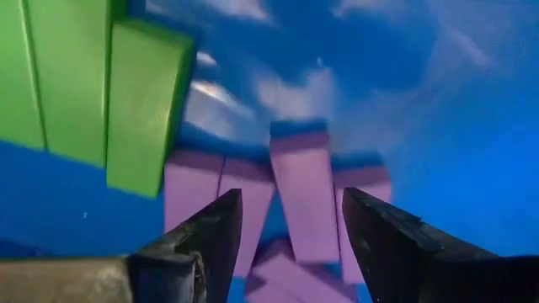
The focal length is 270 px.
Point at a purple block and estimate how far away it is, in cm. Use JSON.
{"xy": [300, 152], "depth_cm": 12.3}
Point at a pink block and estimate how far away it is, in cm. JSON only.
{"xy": [369, 179], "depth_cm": 13.2}
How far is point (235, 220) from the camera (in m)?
0.09
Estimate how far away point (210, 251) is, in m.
0.07
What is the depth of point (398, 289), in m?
0.07
